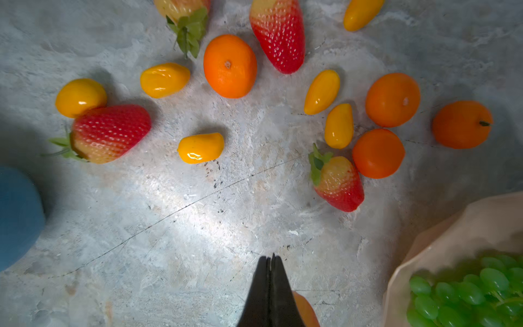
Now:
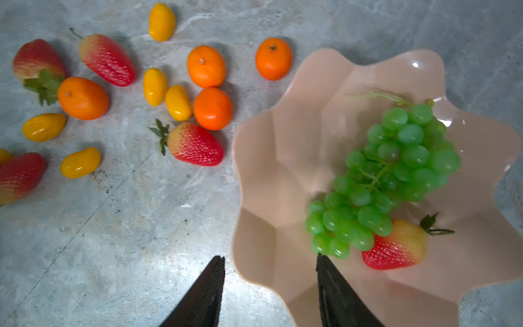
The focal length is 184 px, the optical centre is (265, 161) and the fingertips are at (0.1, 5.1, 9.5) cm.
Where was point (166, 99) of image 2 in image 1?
[329, 115]
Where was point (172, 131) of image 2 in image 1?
[328, 162]
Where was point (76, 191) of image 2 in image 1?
[179, 171]
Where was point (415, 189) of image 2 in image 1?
out of view
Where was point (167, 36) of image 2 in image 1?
[358, 27]
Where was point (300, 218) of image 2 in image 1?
[401, 289]
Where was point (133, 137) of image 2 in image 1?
[264, 136]
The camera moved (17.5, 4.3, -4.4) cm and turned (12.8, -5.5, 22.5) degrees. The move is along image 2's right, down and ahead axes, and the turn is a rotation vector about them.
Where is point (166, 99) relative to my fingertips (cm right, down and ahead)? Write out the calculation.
Same point in image 1: (329, 115)
Lens distortion: small
Corrected for the turn = (329, 115) rotated by (-12.8, 5.5, -22.5) degrees = (331, 131)
Shift in x = 331 - 166 = 165 px
Pixels from centre = 331 - 265 = 66 px
Depth = (focal length * move right - pixels from centre * move ahead) / shift = (184 * 17.5 - 66 * (-4.4)) / 165 = (3220 - (-290.4)) / 165 = 3510.4 / 165 = 21.3 cm
Right of the camera: about -11.6 cm
Down from the camera: about -6.7 cm
From the fingertips = (right, down, depth) - fingertips = (-11.6, -6.7, 21.3) - (0.1, 5.1, 9.5) = (-11.7, -11.8, 11.8) cm
Would closing now pinch that exact spot? no
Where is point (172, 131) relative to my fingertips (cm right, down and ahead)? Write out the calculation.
Same point in image 1: (328, 162)
Lens distortion: small
Corrected for the turn = (328, 162) rotated by (-12.8, 5.5, -22.5) degrees = (352, 174)
Shift in x = 352 - 172 = 180 px
Pixels from centre = 352 - 265 = 87 px
Depth = (focal length * move right - pixels from centre * move ahead) / shift = (184 * 17.5 - 87 * (-4.4)) / 180 = (3220 - (-382.8)) / 180 = 3602.8 / 180 = 20.0 cm
Right of the camera: about -10.2 cm
Down from the camera: about -3.1 cm
From the fingertips = (right, down, depth) - fingertips = (-10.2, -3.1, 20.0) - (0.1, 5.1, 9.5) = (-10.3, -8.2, 10.5) cm
Would closing now pinch that exact spot? no
